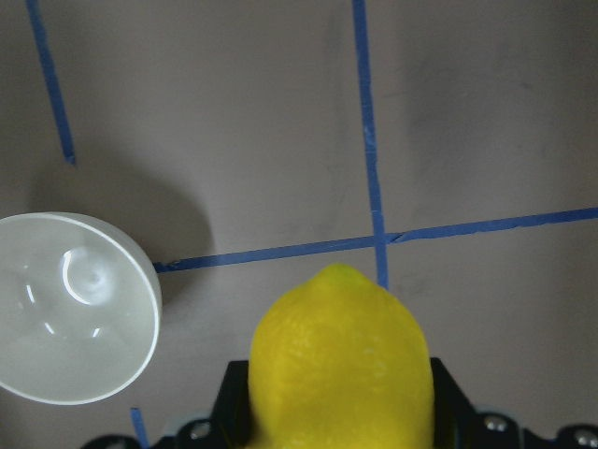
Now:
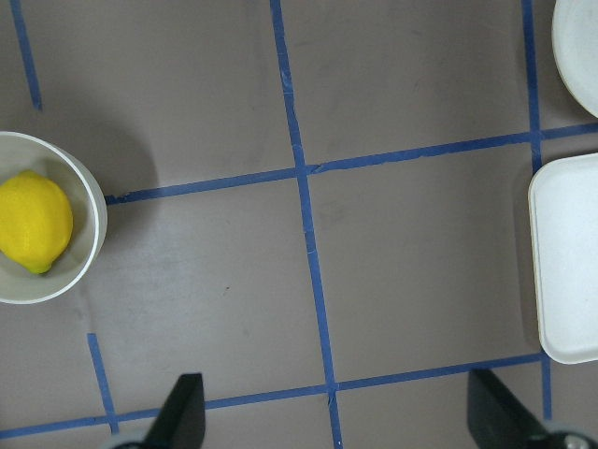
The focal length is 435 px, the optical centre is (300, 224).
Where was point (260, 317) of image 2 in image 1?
hidden
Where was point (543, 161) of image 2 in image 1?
out of view
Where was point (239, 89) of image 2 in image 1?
[314, 146]
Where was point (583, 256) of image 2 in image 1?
out of view
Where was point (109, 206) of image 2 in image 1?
[157, 275]
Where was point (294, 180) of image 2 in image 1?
[371, 249]
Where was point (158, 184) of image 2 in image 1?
[214, 252]
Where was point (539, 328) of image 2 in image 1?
out of view
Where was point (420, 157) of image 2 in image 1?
[517, 227]
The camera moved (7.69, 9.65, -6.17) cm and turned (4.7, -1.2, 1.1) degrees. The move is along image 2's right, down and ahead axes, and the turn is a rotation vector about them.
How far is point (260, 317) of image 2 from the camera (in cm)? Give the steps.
Match in image 1: hidden, so can't triangulate
Depth ≈ 46.4 cm
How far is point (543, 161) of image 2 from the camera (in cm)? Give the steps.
Match in image 1: out of view, so can't triangulate
Depth ≈ 43.9 cm
